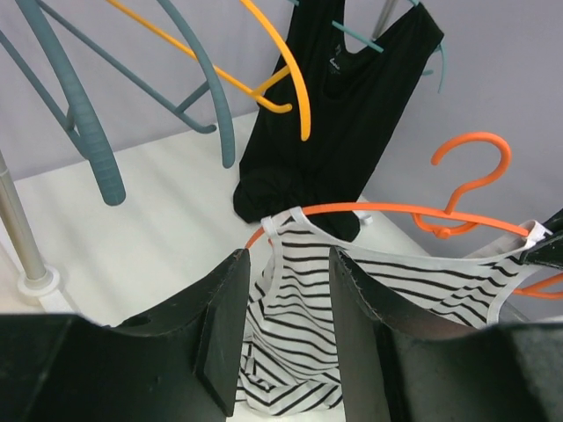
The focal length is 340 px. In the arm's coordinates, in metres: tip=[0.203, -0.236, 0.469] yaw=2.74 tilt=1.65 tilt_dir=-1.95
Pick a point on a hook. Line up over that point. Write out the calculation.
Hook: at (442, 232)
Spot straight below the gripper: below the picture
Offset right in the picture ≈ 0.173 m
Offset up in the picture ≈ 0.124 m
Picture right, in the arm's axes = (cos(yaw), sin(yaw)) = (cos(2.74), sin(2.74)) = (-0.920, 0.391)
Picture up, in the arm's axes = (-sin(yaw), cos(yaw)) = (-0.391, -0.920)
Move = offset right * picture right + offset up * picture up = 0.173 * (-0.920, 0.391) + 0.124 * (-0.391, -0.920) = (-0.208, -0.046) m
New position = tip + move = (0.203, -0.236) + (-0.208, -0.046) = (-0.005, -0.282) m
Distance to move = sqrt((-0.208)^2 + (-0.046)^2) = 0.213 m
Lined up before the move (within 0.02 m)? 0.213 >= 0.02, so no
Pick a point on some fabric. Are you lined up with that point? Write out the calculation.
Fabric: at (290, 375)
Spot straight below the gripper: below the picture
Offset right in the picture ≈ 0.117 m
Offset up in the picture ≈ 0.094 m
Picture right, in the arm's axes = (cos(yaw), sin(yaw)) = (cos(2.74), sin(2.74)) = (-0.920, 0.391)
Picture up, in the arm's axes = (-sin(yaw), cos(yaw)) = (-0.391, -0.920)
Move = offset right * picture right + offset up * picture up = 0.117 * (-0.920, 0.391) + 0.094 * (-0.391, -0.920) = (-0.144, -0.041) m
New position = tip + move = (0.203, -0.236) + (-0.144, -0.041) = (0.059, -0.277) m
Distance to move = sqrt((-0.144)^2 + (-0.041)^2) = 0.150 m
Lined up (within 0.02 m)? 0.150 >= 0.02, so no
